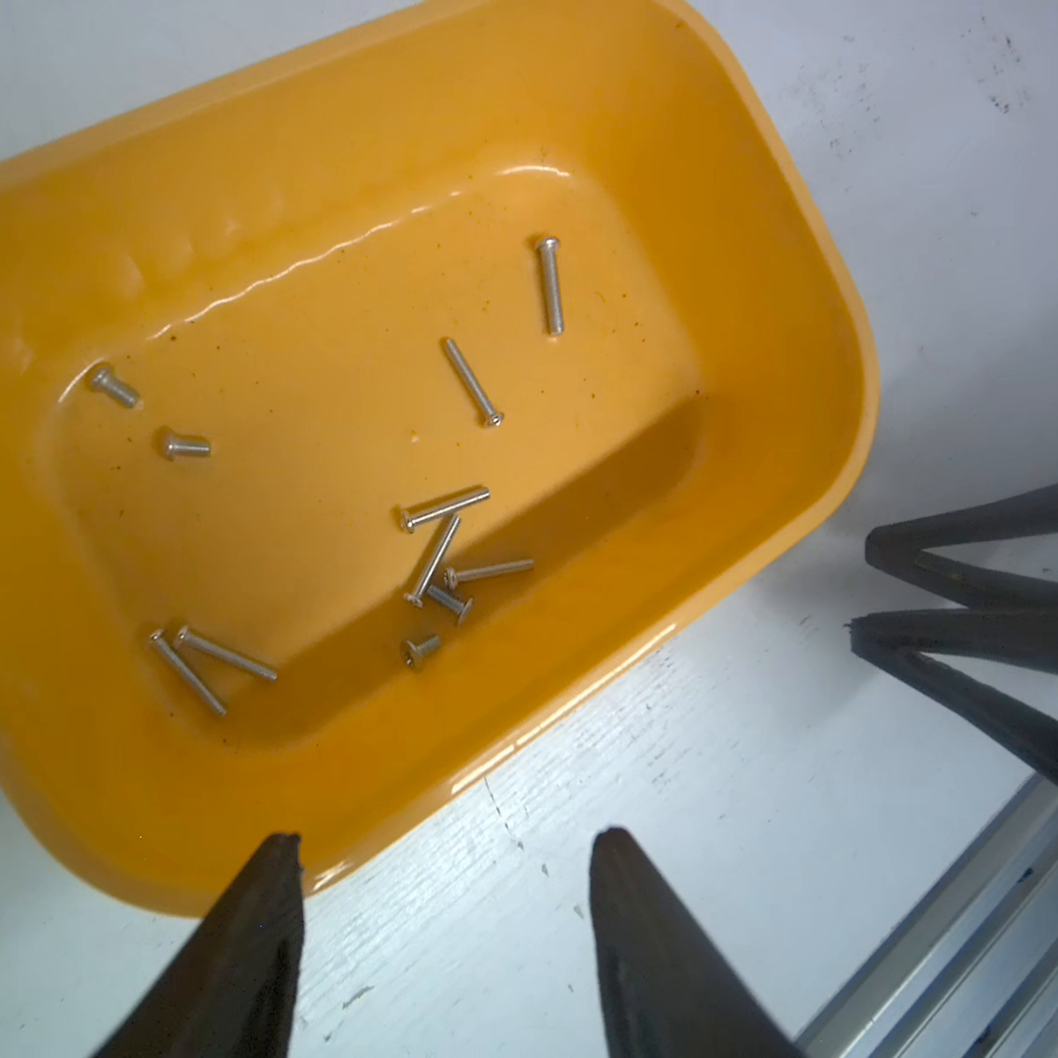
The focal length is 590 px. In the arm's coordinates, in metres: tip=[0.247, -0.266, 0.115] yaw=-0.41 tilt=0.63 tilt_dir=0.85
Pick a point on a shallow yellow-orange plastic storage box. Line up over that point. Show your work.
Shallow yellow-orange plastic storage box: pixel (254, 244)
Going straight down, the gripper lands at: (414, 782)
Error right in the picture ~ -0.045 m
Error up in the picture ~ 0.145 m
Picture right, in the arm's axes = (cos(yaw), sin(yaw)) = (cos(-0.41), sin(-0.41)) = (0.917, -0.399)
Picture up, in the arm's axes = (-sin(yaw), cos(yaw)) = (0.399, 0.917)
Move = error right * picture right + error up * picture up = -0.045 * (0.917, -0.399) + 0.145 * (0.399, 0.917) = (0.017, 0.151) m
Goal = tip + move = (0.247, -0.266) + (0.017, 0.151) = (0.264, -0.115) m
Length of the move = sqrt(0.017**2 + 0.151**2) = 0.152 m
Lined up before the move (within 0.02 m)? 0.152 >= 0.02, so no
